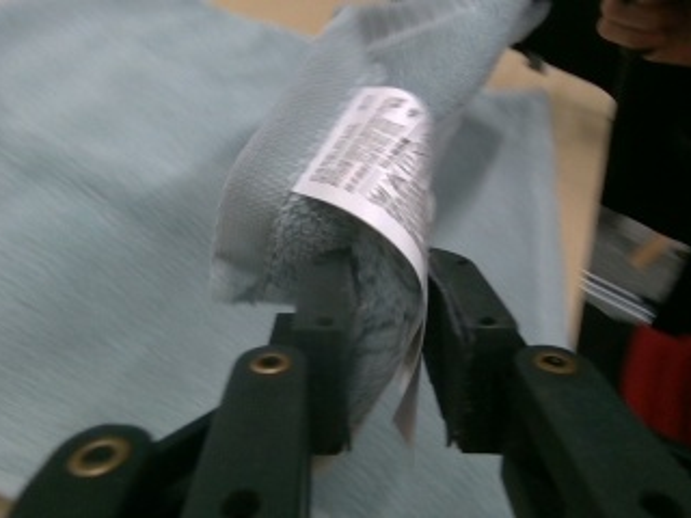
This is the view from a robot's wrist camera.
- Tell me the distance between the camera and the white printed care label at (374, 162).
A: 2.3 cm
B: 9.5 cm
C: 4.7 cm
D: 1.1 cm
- B
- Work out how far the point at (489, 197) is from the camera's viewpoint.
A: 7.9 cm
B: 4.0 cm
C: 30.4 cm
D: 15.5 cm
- C
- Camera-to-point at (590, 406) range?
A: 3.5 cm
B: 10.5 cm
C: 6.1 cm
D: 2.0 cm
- C
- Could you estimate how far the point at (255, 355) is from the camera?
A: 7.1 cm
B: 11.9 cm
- A
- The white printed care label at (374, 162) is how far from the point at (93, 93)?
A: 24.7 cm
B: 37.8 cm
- A
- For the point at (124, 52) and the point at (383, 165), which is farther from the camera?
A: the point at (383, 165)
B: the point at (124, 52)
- B
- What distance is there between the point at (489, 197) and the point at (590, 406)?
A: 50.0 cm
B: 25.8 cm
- B
